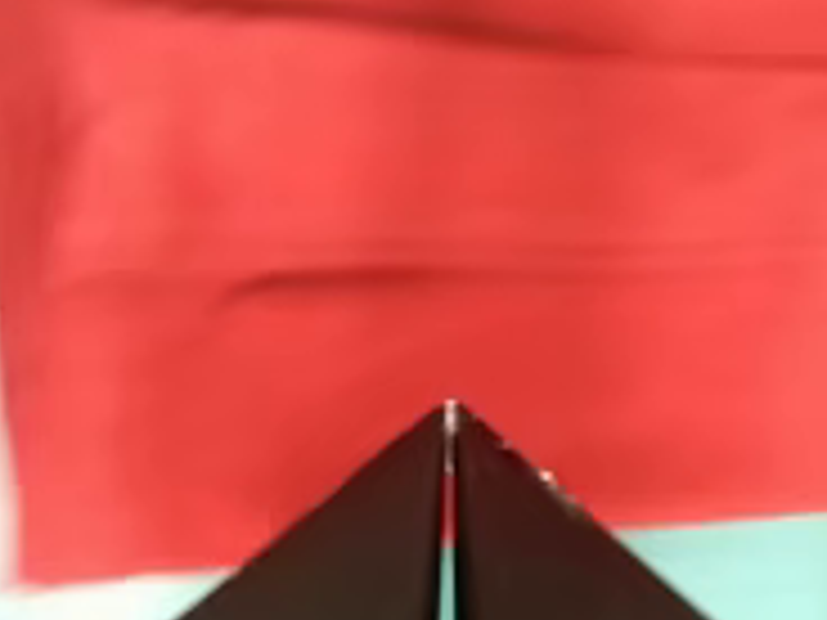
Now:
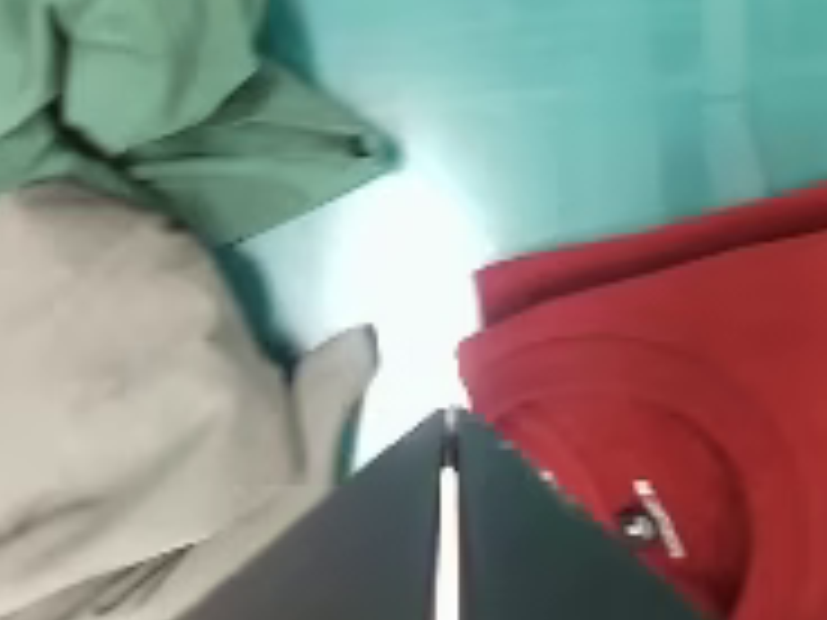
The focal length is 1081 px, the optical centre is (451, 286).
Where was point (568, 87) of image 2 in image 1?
out of view
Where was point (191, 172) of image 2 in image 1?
out of view
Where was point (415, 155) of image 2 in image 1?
out of view
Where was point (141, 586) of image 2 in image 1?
out of view
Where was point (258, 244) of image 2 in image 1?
out of view
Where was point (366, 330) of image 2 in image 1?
out of view
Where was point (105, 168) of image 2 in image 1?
out of view
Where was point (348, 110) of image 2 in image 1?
out of view
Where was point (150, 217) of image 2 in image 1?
out of view
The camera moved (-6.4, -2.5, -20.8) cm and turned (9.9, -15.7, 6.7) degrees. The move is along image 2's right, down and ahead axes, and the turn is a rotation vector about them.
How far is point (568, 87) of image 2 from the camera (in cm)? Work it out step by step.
In image 1: out of view, so can't triangulate
Depth ≈ 46.7 cm
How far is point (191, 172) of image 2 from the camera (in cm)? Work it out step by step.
In image 1: out of view, so can't triangulate
Depth ≈ 46.4 cm
